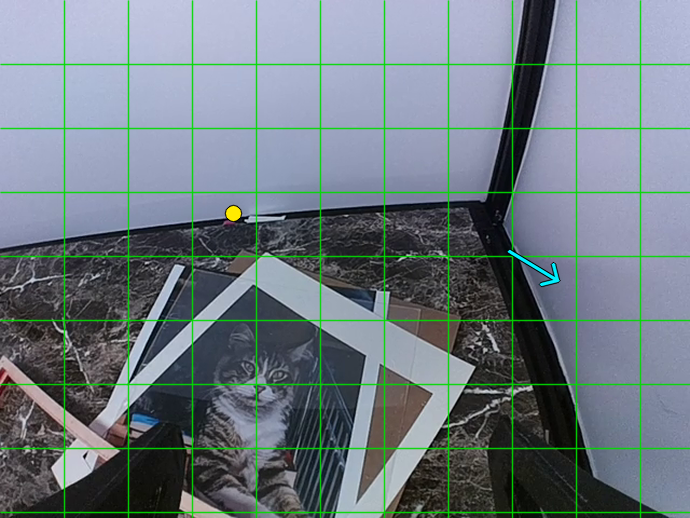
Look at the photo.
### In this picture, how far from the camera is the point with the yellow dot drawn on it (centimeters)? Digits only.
57.4

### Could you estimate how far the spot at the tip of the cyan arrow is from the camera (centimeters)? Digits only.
41.0

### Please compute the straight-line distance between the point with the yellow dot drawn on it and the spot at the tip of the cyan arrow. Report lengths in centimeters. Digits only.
48.6

